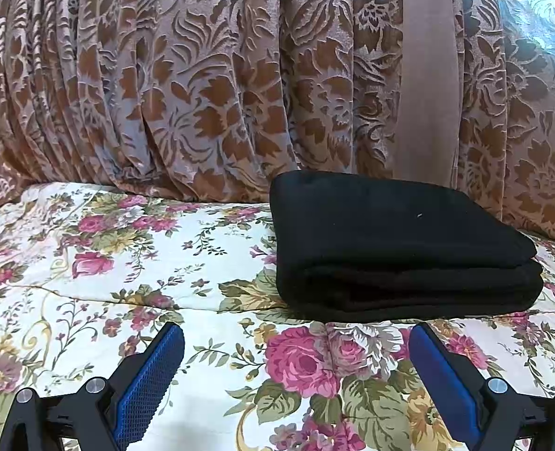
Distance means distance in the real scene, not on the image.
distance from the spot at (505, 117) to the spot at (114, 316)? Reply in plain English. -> The distance is about 61.4cm.
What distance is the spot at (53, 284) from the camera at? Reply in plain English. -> 23.2cm.
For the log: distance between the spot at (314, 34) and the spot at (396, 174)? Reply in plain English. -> Looks like 26.2cm.
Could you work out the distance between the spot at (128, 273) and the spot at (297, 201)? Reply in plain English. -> ~18.2cm
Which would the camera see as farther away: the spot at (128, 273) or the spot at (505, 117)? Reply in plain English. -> My answer is the spot at (505, 117).
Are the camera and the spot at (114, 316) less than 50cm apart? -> yes
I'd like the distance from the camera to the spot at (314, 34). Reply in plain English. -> Around 36.1cm.
